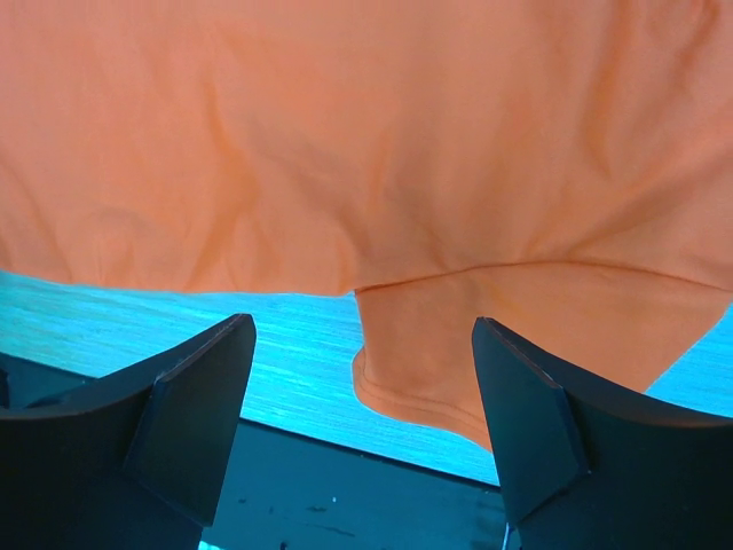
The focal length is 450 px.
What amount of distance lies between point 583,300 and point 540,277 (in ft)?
0.080

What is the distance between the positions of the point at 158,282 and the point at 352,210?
153mm

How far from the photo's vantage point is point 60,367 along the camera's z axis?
357mm

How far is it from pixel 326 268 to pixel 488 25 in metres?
0.154

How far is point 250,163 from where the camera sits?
0.273 meters

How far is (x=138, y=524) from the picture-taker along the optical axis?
8.0 cm

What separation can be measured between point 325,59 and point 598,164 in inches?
6.05

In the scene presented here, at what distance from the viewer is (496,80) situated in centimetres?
22.3

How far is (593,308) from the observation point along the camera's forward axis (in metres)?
0.228

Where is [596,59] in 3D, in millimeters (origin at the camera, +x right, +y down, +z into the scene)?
(107, -101, 208)

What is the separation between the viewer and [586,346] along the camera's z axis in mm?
232

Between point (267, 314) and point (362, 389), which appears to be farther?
point (267, 314)

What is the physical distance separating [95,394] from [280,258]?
0.201 meters

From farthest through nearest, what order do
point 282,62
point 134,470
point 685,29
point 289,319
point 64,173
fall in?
point 64,173 → point 289,319 → point 282,62 → point 685,29 → point 134,470

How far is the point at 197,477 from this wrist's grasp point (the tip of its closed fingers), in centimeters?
6.6

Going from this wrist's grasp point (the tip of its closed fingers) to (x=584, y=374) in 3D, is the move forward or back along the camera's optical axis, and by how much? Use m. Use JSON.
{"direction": "back", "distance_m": 0.054}

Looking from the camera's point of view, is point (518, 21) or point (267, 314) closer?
point (518, 21)

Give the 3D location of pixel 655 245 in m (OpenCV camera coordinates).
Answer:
(0.138, -0.014, 0.214)

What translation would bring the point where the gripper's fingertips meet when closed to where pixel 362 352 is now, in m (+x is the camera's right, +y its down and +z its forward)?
(-0.001, 0.028, 0.116)

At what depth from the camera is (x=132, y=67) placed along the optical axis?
28.7 cm

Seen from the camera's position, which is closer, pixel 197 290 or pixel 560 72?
pixel 560 72

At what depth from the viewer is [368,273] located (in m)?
0.262

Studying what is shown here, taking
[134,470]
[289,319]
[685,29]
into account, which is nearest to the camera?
[134,470]

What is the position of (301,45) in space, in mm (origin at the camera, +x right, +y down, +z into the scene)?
(-37, -129, 250)

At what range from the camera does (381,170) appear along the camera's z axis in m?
0.249

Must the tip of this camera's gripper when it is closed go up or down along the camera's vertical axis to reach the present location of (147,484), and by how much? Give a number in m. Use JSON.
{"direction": "down", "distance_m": 0.020}

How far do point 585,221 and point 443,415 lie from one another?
12.9 centimetres
